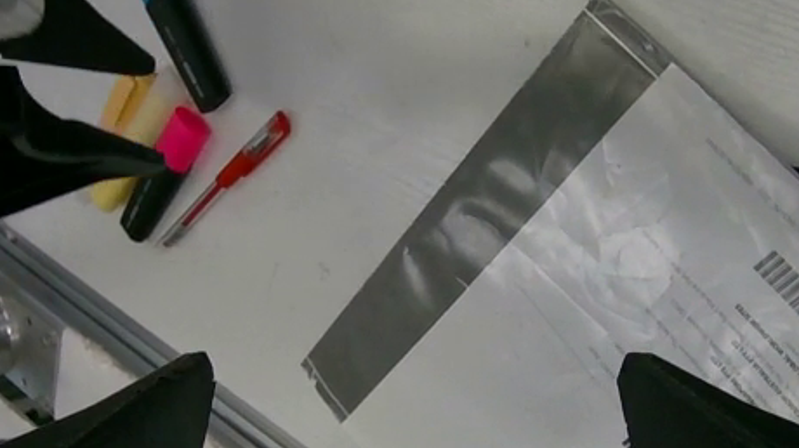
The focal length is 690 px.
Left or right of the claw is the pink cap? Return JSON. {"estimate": "left"}
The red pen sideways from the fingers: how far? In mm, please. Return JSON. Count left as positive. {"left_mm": 85}
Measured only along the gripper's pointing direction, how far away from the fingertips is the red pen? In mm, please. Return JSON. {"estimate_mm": 229}
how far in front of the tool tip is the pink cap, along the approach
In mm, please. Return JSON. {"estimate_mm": 252}
